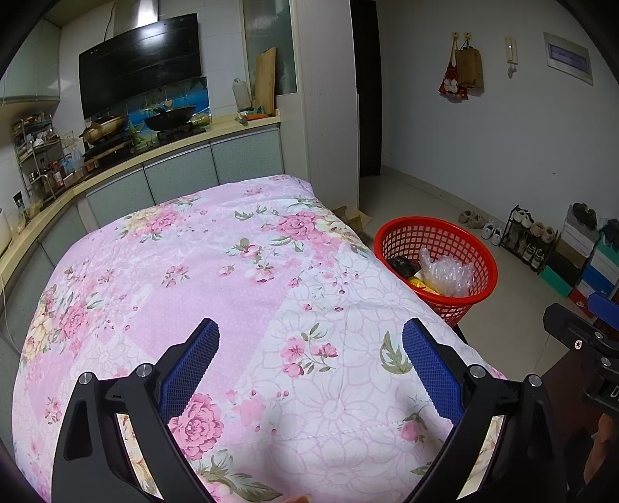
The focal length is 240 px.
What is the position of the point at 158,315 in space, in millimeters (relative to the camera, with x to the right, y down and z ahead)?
(-184, 71, 243)

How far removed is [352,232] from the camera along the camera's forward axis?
0.357 metres

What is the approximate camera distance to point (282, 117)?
42.48 inches

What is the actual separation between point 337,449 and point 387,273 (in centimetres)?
19.0

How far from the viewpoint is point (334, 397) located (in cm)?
16.6

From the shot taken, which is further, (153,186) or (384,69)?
(384,69)

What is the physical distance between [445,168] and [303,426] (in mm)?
2221

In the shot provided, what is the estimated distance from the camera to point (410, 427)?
0.135m

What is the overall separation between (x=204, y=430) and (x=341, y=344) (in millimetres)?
144

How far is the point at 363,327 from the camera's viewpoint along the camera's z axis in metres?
0.214

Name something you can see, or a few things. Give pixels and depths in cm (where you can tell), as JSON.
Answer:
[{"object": "pink floral quilt", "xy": [216, 293], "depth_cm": 26.8}, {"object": "wok", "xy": [171, 116], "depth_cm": 94.6}, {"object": "kitchen counter", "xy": [162, 152], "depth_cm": 91.5}, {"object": "black range hood", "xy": [141, 77]}]

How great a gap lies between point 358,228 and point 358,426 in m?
1.144

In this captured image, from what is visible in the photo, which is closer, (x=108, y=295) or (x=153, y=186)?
(x=108, y=295)

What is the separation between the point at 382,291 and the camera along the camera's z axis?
24.5 centimetres

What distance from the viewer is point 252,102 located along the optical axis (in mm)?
1346

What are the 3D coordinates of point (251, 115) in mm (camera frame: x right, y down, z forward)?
(-316, -785, 1130)

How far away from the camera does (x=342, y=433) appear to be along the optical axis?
0.458 ft

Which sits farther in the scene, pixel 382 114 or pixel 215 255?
pixel 382 114
